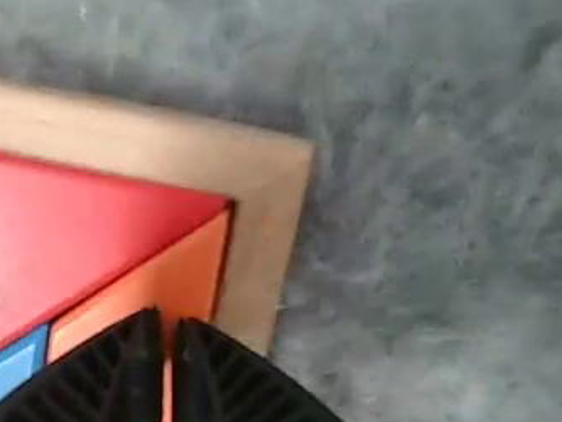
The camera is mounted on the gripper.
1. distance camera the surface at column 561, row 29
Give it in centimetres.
13
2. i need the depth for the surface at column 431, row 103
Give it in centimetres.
13
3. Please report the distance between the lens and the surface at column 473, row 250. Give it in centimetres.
13
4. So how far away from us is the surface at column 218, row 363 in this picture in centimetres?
11
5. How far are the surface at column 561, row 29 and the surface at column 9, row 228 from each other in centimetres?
9
